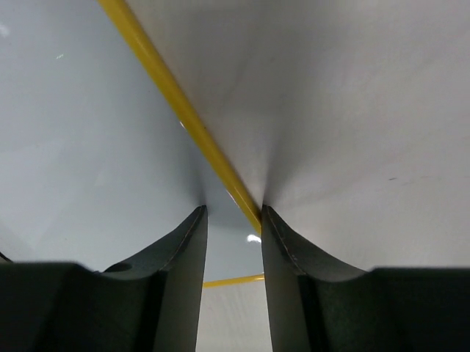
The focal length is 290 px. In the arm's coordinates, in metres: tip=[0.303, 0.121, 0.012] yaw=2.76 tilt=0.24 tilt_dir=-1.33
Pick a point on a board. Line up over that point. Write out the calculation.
Board: pixel (88, 147)
Going straight down, the gripper lands at: (234, 196)
Offset right in the image ≈ -0.076 m
Offset up in the image ≈ 0.025 m
Image right, in the arm's axes = (cos(yaw), sin(yaw)) = (cos(2.76), sin(2.76)) = (-0.928, 0.372)
Image up, in the arm's axes = (-sin(yaw), cos(yaw)) = (-0.372, -0.928)
Move = offset right × image right + offset up × image up = -0.076 × (-0.928, 0.372) + 0.025 × (-0.372, -0.928) = (0.061, -0.051) m
Target = tip + move = (0.303, 0.121) + (0.061, -0.051) = (0.364, 0.070) m
Length of the move = √(0.061² + (-0.051)²) = 0.080 m
Lined up before the move (within 0.02 m)? 0.080 ≥ 0.02, so no
